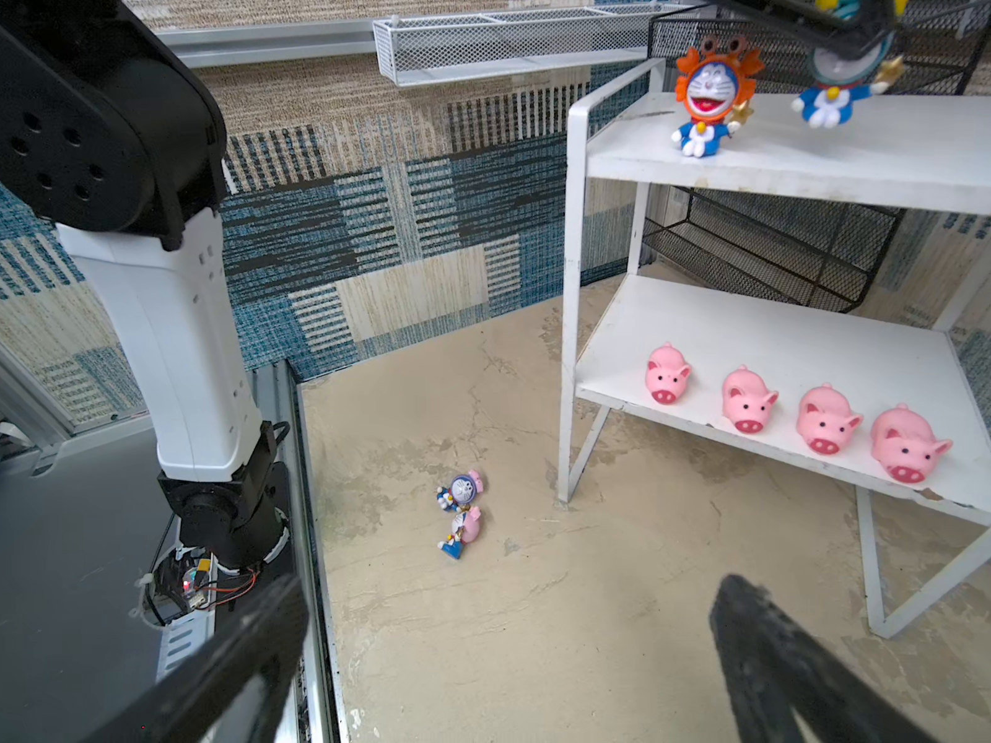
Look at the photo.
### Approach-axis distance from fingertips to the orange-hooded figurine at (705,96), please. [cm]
18.9 cm

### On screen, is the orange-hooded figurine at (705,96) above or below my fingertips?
above

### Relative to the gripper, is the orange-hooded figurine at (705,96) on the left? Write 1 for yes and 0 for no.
0

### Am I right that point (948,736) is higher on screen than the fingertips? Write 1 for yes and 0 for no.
0

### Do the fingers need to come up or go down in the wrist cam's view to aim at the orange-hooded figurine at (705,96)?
up

